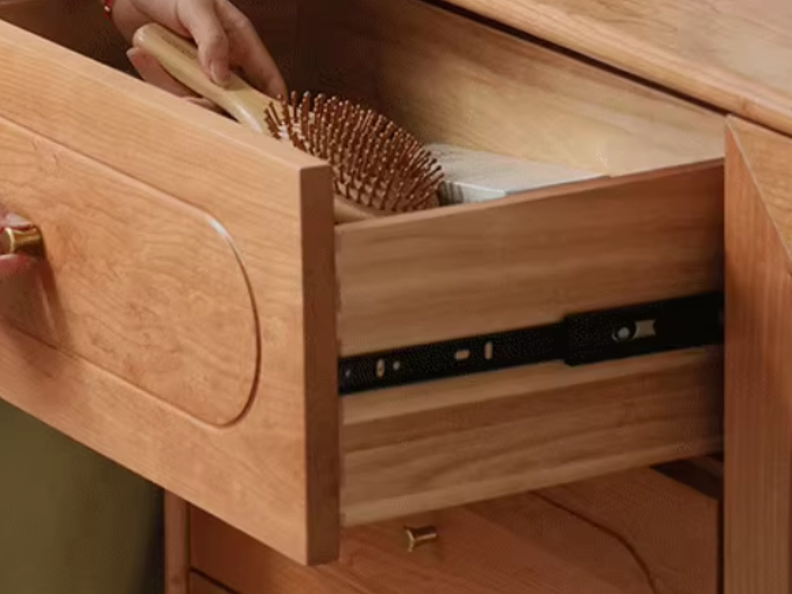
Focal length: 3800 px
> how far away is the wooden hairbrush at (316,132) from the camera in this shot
2.30 m.
